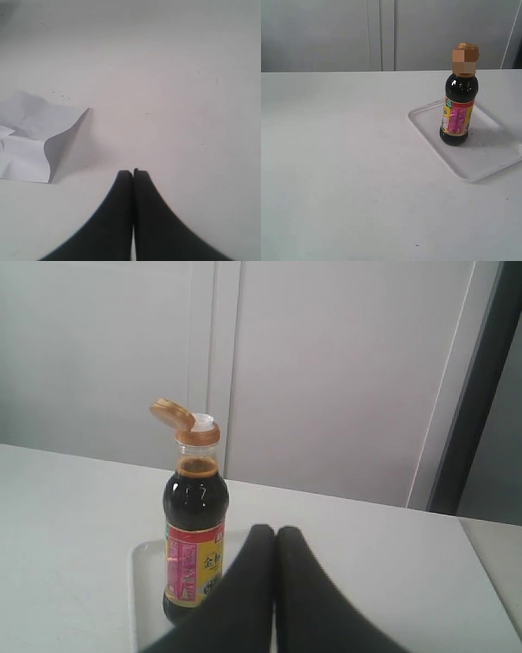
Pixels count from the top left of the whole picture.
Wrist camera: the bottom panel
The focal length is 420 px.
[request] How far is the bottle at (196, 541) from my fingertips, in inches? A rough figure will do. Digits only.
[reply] 12
